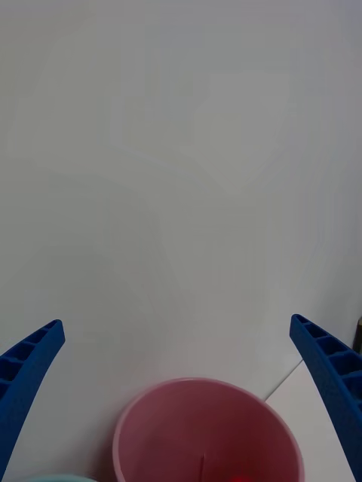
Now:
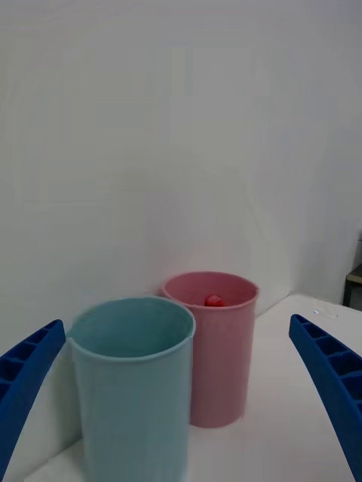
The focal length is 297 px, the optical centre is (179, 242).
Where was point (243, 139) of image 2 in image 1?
[269, 161]
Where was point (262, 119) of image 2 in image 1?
[296, 132]
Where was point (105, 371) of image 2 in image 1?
out of view
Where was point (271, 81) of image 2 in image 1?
[313, 77]
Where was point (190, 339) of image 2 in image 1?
out of view
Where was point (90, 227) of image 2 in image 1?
out of view
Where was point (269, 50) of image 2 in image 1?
[316, 29]
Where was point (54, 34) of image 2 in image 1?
out of view
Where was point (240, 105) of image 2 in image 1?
[269, 107]
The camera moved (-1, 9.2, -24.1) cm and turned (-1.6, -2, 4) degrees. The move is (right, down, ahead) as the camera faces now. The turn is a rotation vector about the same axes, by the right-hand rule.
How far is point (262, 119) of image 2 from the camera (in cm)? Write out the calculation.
Match in image 1: (296, 132)
Lens distortion: small
Without the rotation = (296, 132) rotated by (1.6, 2, -4) degrees = (301, 112)
Parallax in x = 301 − 262 = 39 px
Pixels from centre = 301 − 179 = 122 px
Depth = (focal length × move right − pixels from centre × move ahead) ÷ parallax = (297 × (-1) − 122 × (-24.1)) ÷ 39 = (-297 − (-2940.2)) ÷ 39 = 2643.2 ÷ 39 = 67.8 cm
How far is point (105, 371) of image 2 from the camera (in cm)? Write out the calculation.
Match in image 1: out of view, so can't triangulate
Depth by eye ≈ 32.1 cm
